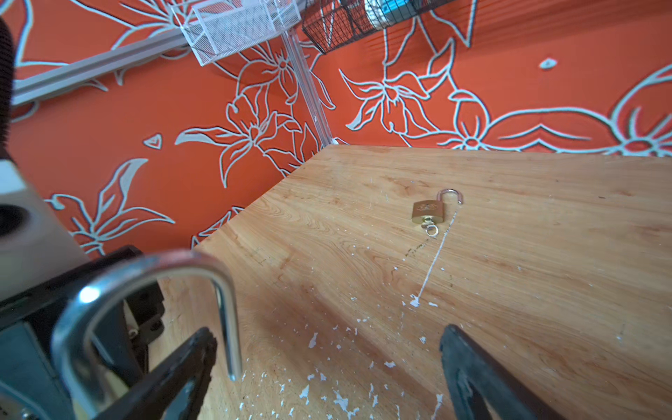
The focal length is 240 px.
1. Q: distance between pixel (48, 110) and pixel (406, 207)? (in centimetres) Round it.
around 74 centimetres
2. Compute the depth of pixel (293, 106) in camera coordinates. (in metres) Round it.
around 0.81 metres
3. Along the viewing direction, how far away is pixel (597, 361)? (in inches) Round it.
around 8 inches
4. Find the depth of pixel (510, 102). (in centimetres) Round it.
around 44 centimetres
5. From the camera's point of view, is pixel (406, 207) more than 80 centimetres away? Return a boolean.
false
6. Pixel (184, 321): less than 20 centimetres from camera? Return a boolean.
false
